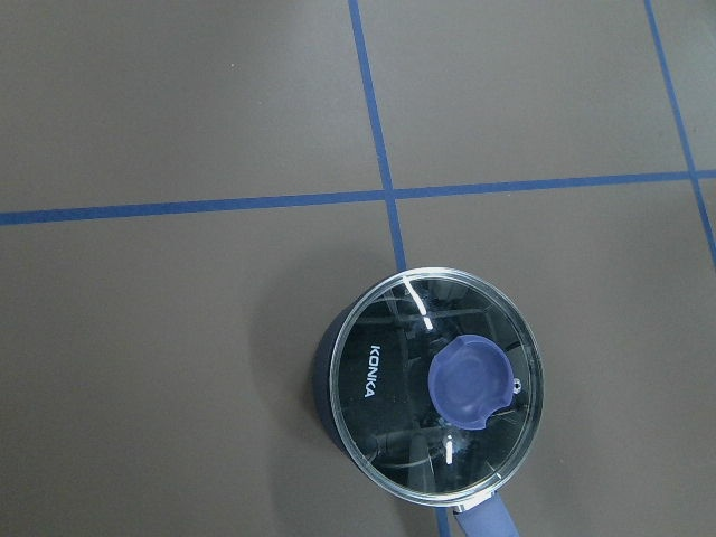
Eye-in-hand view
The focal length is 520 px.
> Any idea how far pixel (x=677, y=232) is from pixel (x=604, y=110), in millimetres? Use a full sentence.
The direct distance between pixel (x=677, y=232) and pixel (x=604, y=110) works out to 164 mm.
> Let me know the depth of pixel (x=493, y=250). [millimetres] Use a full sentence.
In camera coordinates, pixel (x=493, y=250) has a depth of 527 mm.
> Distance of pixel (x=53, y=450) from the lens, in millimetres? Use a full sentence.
Seen from the camera, pixel (x=53, y=450) lies at a depth of 386 mm.
